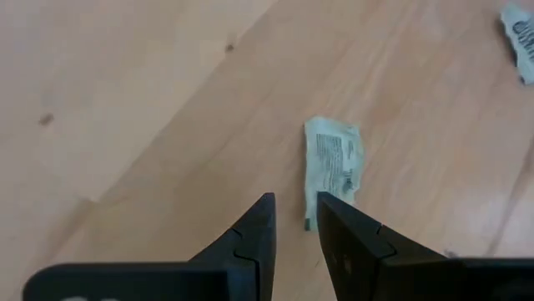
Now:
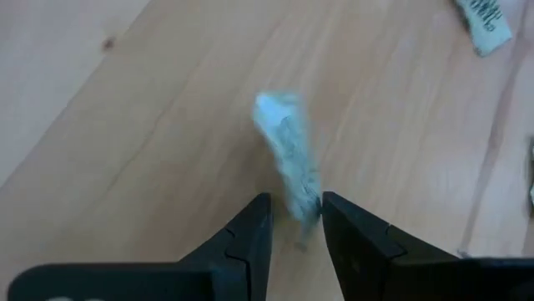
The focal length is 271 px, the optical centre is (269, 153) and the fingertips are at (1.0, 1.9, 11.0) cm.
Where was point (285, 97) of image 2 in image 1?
[339, 121]
